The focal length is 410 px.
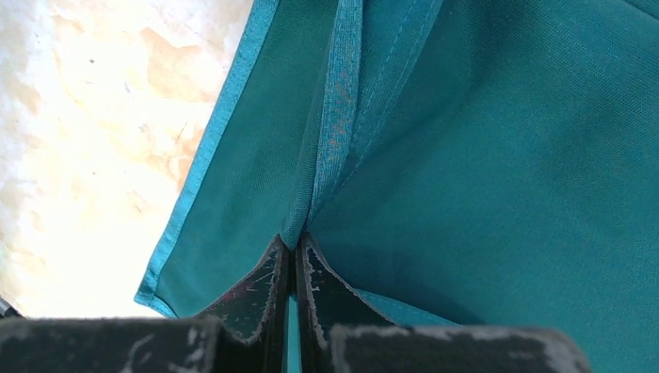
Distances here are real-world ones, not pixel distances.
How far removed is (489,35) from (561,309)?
10.7 centimetres

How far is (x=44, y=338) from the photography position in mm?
30

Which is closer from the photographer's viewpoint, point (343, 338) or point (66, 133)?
point (343, 338)

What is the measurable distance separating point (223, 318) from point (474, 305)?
0.428ft

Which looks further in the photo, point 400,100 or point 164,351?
point 400,100

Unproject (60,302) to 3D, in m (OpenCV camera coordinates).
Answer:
(-0.184, 0.080, 0.267)

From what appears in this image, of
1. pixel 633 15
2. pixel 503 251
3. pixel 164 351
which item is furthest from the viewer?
pixel 503 251

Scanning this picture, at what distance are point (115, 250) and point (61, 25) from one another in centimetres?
12.3

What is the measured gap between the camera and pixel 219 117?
17.7 centimetres

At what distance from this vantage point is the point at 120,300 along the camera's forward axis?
24.5 centimetres

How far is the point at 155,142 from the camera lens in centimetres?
19.3

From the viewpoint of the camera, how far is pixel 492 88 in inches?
5.46

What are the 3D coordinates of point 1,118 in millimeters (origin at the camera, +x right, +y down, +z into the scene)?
(-187, -39, 219)

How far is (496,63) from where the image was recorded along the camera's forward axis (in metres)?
0.136

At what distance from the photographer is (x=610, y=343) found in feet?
0.528

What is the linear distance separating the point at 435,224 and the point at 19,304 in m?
0.303

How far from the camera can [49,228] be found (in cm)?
24.1

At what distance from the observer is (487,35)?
133 mm

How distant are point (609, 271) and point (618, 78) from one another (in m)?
0.069

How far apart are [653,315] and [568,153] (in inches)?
2.72

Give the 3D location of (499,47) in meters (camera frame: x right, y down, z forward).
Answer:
(0.055, -0.045, 0.134)

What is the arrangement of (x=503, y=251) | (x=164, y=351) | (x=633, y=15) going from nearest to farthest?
(x=164, y=351), (x=633, y=15), (x=503, y=251)

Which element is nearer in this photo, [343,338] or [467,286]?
[343,338]
